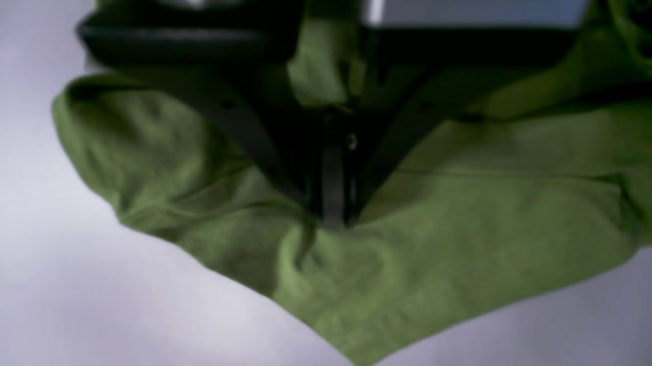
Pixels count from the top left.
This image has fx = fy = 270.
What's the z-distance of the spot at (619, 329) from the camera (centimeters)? 10.7
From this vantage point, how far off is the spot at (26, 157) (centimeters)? 12.6
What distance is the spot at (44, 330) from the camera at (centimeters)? 13.2
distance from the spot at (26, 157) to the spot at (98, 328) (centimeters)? 8.8
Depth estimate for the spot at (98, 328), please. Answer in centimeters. 13.1
